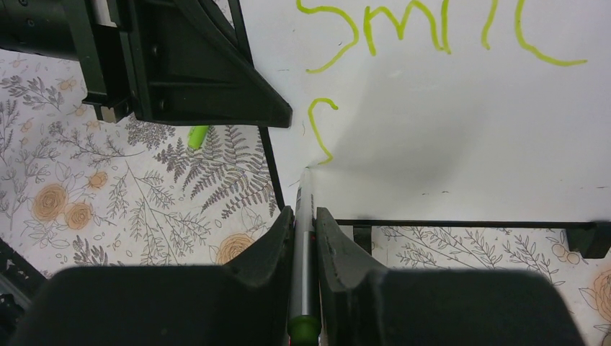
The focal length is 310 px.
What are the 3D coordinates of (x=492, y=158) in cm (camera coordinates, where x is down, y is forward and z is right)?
(-1.2, 20.0, 11.9)

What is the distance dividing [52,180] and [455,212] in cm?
39.2

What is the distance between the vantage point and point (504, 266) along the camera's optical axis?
23.4 centimetres

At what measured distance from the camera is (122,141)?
0.325 meters

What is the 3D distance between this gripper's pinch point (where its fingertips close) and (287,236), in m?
0.044

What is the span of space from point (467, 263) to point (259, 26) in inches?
8.76

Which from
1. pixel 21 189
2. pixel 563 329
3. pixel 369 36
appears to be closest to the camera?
pixel 563 329

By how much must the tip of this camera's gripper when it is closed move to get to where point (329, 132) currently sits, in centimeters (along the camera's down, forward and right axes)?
(-4.7, 5.7, 1.5)

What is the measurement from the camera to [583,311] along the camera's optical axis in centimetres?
21.7

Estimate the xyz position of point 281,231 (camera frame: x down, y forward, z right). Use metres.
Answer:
(0.019, 0.110, -0.010)

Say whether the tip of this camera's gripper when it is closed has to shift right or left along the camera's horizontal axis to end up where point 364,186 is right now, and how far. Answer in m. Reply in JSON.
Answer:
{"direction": "right", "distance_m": 0.042}

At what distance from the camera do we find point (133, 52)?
0.155 meters

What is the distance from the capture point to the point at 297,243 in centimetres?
11.7

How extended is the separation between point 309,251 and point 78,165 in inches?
12.85

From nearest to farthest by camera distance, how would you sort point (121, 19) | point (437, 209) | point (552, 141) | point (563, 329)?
point (563, 329) → point (121, 19) → point (552, 141) → point (437, 209)

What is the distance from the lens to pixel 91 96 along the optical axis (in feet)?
0.523

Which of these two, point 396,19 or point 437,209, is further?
point 437,209

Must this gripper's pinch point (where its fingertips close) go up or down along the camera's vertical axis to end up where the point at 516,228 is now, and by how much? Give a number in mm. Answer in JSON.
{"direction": "down", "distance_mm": 22}

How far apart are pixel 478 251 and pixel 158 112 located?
0.246m

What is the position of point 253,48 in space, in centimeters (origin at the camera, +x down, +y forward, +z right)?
(-7.4, 18.1, -3.2)

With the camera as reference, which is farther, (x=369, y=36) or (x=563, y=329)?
(x=369, y=36)

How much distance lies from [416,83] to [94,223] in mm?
314

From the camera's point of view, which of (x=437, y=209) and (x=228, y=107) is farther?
(x=437, y=209)

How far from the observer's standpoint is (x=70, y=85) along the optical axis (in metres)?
0.361

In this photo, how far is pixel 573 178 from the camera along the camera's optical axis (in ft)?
0.653

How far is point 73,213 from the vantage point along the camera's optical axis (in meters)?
0.309

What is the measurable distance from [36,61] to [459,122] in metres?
0.484
